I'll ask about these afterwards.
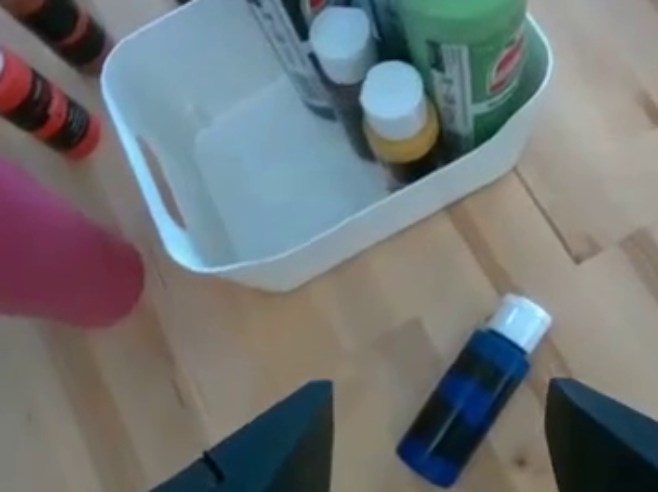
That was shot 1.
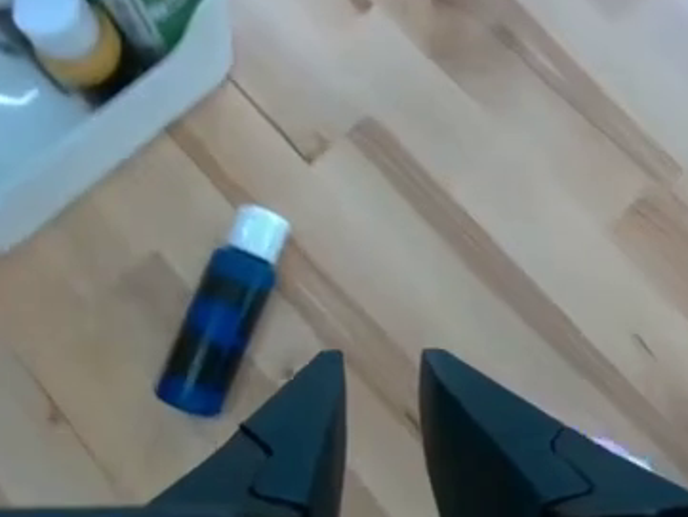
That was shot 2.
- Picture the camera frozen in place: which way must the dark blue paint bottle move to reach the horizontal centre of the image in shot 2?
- right
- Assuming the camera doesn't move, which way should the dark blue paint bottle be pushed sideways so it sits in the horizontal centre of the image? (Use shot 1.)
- left
